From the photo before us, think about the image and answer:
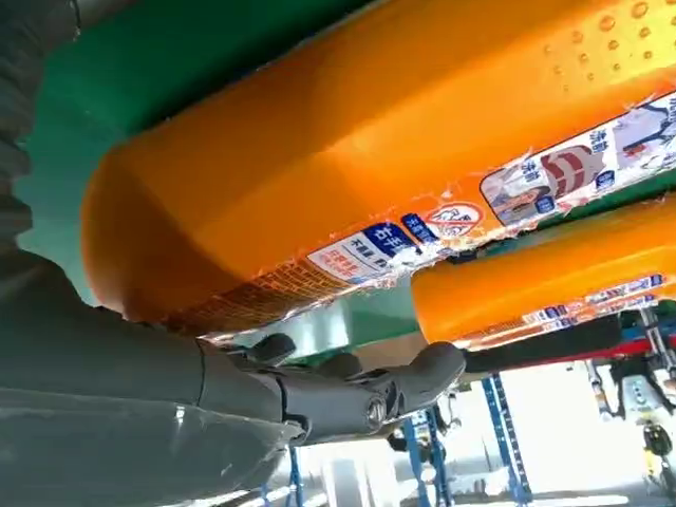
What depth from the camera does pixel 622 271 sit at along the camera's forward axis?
0.31 metres

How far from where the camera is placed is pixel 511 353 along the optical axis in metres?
0.74

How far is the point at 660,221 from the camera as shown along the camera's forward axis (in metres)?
0.30

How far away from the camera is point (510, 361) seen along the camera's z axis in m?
0.75
